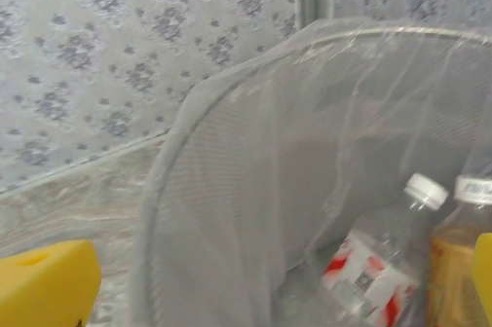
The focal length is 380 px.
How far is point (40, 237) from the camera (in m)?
0.47
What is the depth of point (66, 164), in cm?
55.2
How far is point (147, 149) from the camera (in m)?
0.56
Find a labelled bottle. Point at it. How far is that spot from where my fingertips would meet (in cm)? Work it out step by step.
Where the fingertips would meet: at (286, 255), depth ~ 9.3 cm
Labelled bottle: at (379, 266), depth ~ 29.2 cm
Ahead = object depth - fingertip depth = 29.2 - 9.3 = 19.9 cm
Right of the fingertips ~ 7.4 cm
Down from the fingertips ~ 8.4 cm
Distance = sqrt(ahead**2 + right**2 + down**2) = sqrt(19.9**2 + 7.4**2 + 8.4**2) = 22.8 cm
